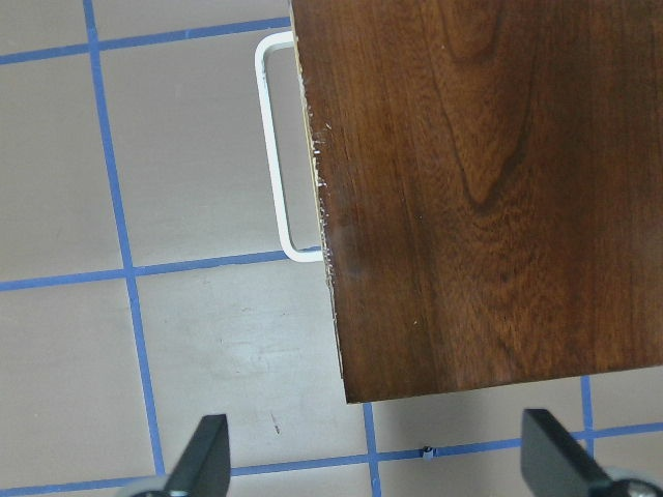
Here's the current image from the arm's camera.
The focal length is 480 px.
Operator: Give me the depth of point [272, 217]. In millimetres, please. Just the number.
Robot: 515
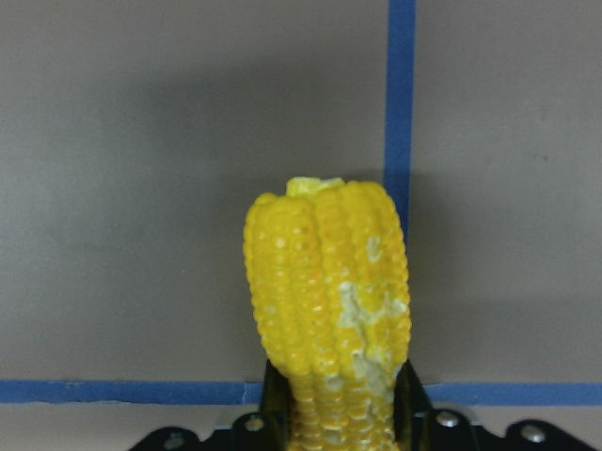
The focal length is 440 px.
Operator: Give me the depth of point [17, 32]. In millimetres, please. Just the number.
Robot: 159
